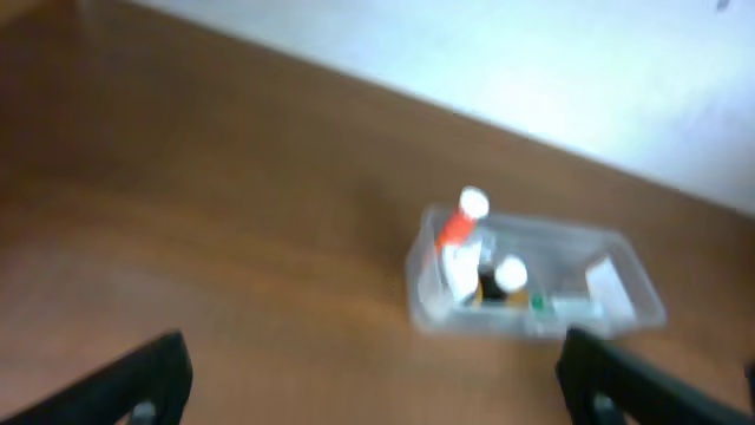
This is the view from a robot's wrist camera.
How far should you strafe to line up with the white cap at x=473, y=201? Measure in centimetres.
Right: 10.7 cm.
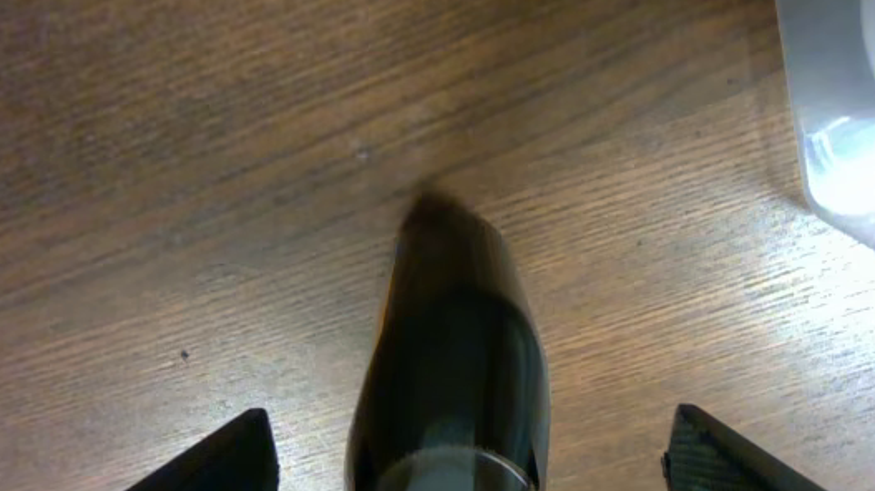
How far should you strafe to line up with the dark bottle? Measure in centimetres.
Left: 0.3 cm.
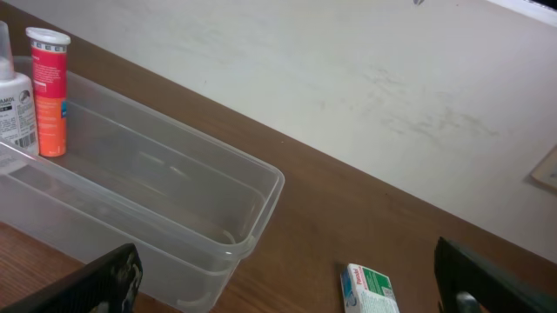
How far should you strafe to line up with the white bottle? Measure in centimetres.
Left: 25.3 cm.
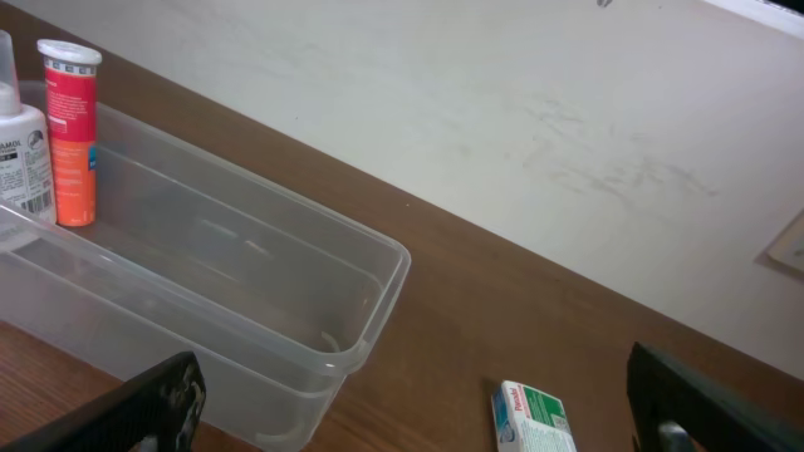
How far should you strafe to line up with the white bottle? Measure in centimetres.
Left: 25.3 cm.
